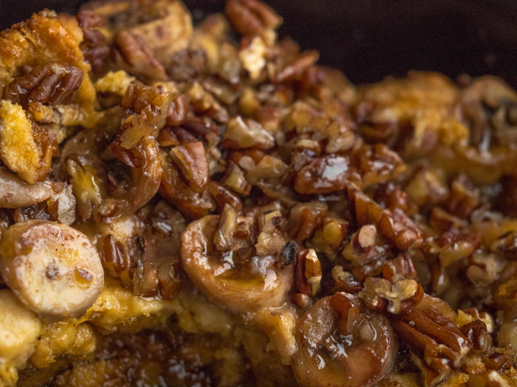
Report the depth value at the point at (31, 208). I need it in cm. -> 17.4 cm.
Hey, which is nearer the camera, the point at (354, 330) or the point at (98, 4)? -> The point at (354, 330).
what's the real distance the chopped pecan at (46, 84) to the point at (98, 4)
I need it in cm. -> 6.6 cm.
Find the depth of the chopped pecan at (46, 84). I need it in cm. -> 17.6 cm.
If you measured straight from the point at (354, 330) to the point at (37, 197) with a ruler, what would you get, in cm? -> 8.7 cm.
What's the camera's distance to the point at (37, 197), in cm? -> 17.1 cm.
